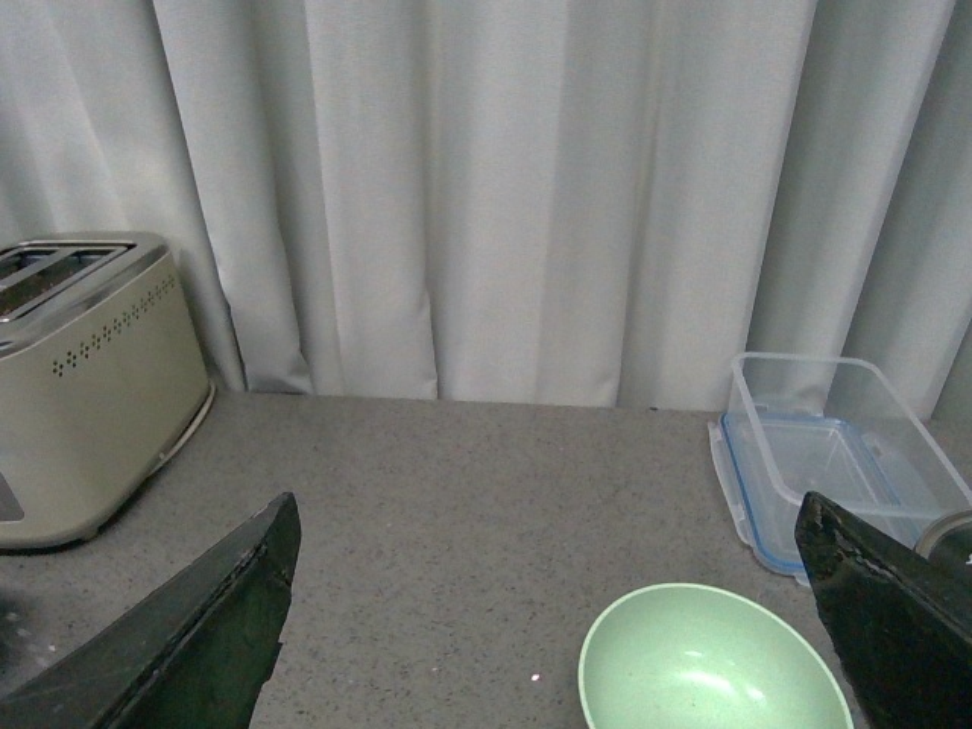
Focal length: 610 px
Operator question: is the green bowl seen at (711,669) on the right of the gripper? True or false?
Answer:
true
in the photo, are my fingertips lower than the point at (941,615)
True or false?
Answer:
False.
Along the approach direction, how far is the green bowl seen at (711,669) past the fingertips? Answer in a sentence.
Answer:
The remaining forward travel before the fingers are even with the green bowl seen at (711,669) is 15.1 centimeters.
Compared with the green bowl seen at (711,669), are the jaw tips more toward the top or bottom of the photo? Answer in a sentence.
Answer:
The jaw tips are nearer the top of the photo than the green bowl seen at (711,669).
